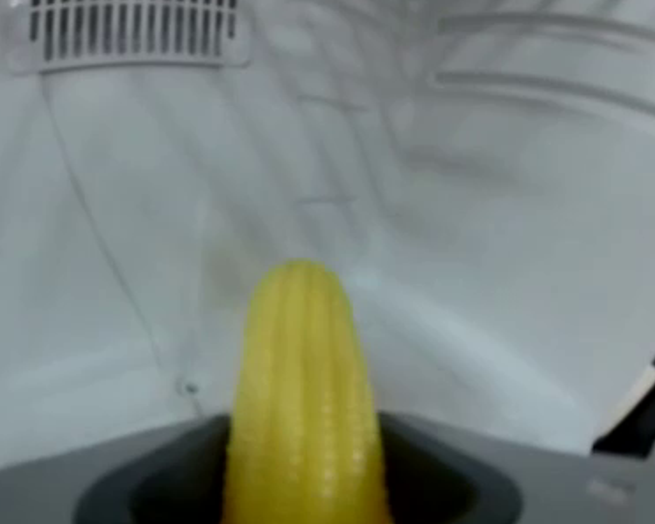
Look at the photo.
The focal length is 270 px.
Estimate how far from the lens the spot at pixel (214, 219) is. (Unit: mm) Answer in a sentence.
Answer: The estimated depth of the spot at pixel (214, 219) from the camera is 105 millimeters.
What's the depth of the spot at pixel (479, 367) in this frame? (Unit: mm) Answer in a sentence.
Answer: The spot at pixel (479, 367) is at a depth of 137 millimeters.
Which is nearer to the camera, would you say: the spot at pixel (112, 332) or the spot at pixel (334, 124)? Answer in a sentence.
Answer: Of the spot at pixel (334, 124) and the spot at pixel (112, 332), the one nearer the lens is the spot at pixel (112, 332).
Let me know the depth of the spot at pixel (320, 147). (Unit: mm) Answer in a sentence.
Answer: The scene depth at the spot at pixel (320, 147) is 127 millimeters.
